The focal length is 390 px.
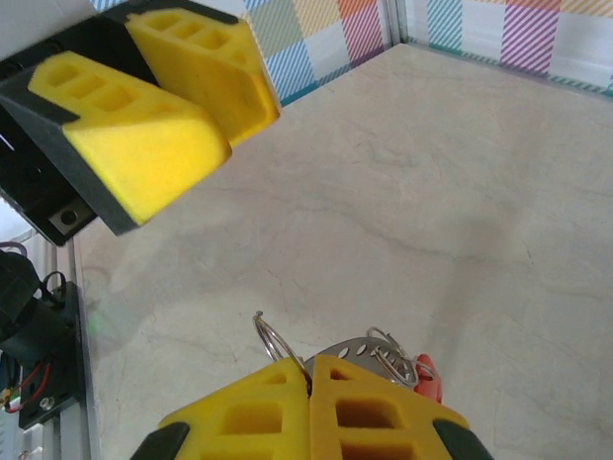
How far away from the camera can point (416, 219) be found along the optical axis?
0.452 metres

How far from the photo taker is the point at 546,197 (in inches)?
16.53

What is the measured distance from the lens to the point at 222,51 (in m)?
0.119

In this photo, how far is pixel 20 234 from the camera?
27.24 inches

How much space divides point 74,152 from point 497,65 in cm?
71.7

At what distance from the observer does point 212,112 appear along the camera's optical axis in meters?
0.135

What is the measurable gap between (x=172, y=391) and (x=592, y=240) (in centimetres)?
43.6

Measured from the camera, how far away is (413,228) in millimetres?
445

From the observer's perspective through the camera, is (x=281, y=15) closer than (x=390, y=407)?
No

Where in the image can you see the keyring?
(276, 339)

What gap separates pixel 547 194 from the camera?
0.422m

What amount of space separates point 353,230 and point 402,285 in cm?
10.0

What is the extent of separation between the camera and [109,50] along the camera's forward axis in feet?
0.473

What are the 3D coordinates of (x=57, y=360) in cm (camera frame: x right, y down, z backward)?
(-28.7, 15.1, -44.0)

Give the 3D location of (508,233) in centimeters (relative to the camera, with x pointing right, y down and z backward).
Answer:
(20.9, 0.4, -40.2)

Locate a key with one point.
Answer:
[427, 377]

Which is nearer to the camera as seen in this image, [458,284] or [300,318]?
[458,284]

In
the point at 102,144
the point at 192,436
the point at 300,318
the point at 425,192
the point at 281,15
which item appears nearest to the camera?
the point at 192,436

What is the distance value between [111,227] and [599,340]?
36.0cm
